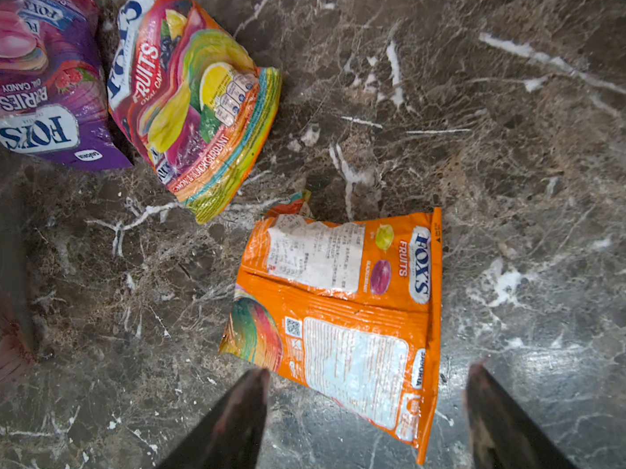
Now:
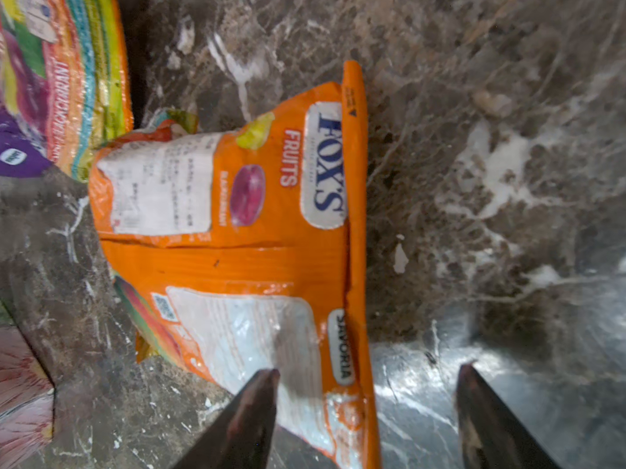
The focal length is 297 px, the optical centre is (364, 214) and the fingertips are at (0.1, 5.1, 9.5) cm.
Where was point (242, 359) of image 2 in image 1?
[350, 367]
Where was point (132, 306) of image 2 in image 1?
[253, 319]
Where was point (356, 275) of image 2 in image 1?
[435, 332]
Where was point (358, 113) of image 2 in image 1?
[440, 239]
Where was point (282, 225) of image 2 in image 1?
[398, 298]
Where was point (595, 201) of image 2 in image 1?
[546, 311]
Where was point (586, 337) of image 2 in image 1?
[530, 377]
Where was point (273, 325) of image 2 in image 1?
[380, 351]
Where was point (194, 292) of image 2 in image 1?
[330, 324]
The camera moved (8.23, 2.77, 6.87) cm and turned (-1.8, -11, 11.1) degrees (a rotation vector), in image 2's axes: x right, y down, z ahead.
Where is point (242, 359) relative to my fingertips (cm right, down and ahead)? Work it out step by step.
Same point in image 1: (350, 367)
Lens distortion: small
With the camera's turn undone = (350, 367) rotated by (1.8, 11, -11.1) degrees = (436, 352)
Parallax in x = 436 - 242 = 194 px
Pixels from centre = 436 - 364 = 72 px
Depth = (focal length · move right - pixels from centre · move ahead) / parallax = (297 · 8.23 - 72 · 6.87) / 194 = (2444.31 - 494.64) / 194 = 1949.67 / 194 = 10.0 cm
Right of the camera ≈ -4.1 cm
Down from the camera ≈ 4.5 cm
Offset = (right, down, depth) - fingertips = (-4.1, 4.5, 10.0) - (0.1, 5.1, 9.5) = (-4.2, -0.6, 0.5) cm
If I closed now, would that point be between the fingertips? maybe
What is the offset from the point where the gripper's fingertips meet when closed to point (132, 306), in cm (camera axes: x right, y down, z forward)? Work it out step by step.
Same point in image 1: (253, 319)
Lens distortion: small
With the camera's turn undone = (253, 319) rotated by (1.8, 11, -11.1) degrees = (335, 317)
Parallax in x = 335 - 132 = 203 px
Pixels from centre = 335 - 364 = -29 px
Depth = (focal length · move right - pixels from centre · move ahead) / parallax = (297 · 8.23 - (-29) · 6.87) / 203 = (2444.31 - (-199.23)) / 203 = 2643.54 / 203 = 13.0 cm
Right of the camera ≈ -10.1 cm
Down from the camera ≈ 3.7 cm
Offset = (right, down, depth) - fingertips = (-10.1, 3.7, 13.0) - (0.1, 5.1, 9.5) = (-10.2, -1.4, 3.5) cm
If I closed now, would that point be between the fingertips? no
